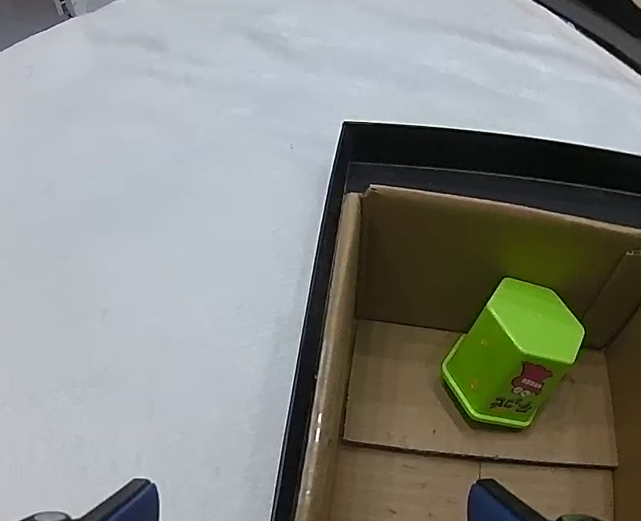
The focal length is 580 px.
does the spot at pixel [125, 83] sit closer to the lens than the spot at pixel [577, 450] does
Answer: No
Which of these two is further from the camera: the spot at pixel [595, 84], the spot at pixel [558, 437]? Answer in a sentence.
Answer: The spot at pixel [595, 84] lies farther out.
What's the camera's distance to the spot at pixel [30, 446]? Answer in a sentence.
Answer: The depth is 28.8 cm.
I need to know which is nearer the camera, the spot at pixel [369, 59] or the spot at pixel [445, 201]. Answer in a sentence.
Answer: The spot at pixel [445, 201] is closer to the camera.
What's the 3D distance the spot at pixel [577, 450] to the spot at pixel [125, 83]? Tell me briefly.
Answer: About 46.7 cm.
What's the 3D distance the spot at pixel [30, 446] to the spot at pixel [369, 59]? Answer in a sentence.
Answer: The distance is about 40.4 cm.
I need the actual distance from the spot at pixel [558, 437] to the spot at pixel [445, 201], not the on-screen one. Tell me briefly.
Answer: Roughly 13.3 cm in a straight line.
